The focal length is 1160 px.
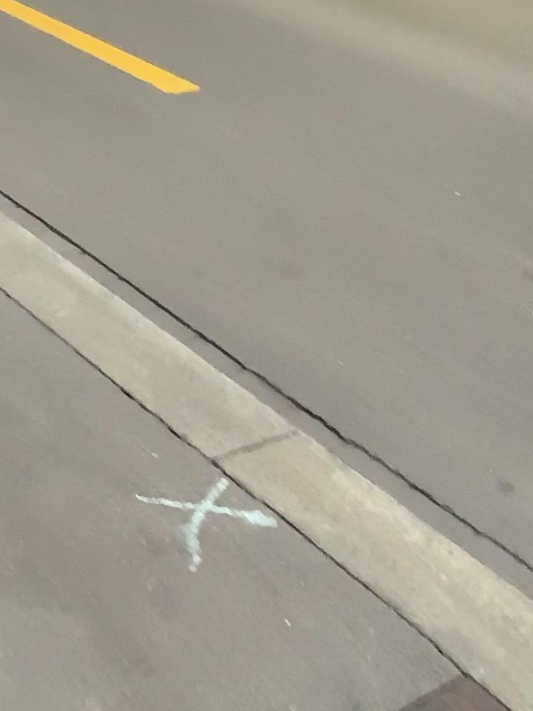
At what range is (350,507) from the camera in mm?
2356

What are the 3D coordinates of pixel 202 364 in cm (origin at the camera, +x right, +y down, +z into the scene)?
(-16, 2, 292)

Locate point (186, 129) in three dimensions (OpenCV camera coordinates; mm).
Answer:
(-315, -894, 4716)

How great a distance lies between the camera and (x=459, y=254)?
3686 millimetres

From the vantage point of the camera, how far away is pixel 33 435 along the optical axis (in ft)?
8.22

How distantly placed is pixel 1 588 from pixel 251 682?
1.61 ft

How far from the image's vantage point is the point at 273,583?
2.12 metres

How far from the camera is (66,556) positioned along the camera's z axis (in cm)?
214

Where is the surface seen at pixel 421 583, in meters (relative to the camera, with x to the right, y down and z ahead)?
(0.29, 0.43, 2.13)

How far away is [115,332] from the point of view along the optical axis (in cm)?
299

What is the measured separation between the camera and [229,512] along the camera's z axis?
230cm

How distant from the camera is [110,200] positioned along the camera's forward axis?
13.1ft

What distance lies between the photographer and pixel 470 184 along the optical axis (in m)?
4.26
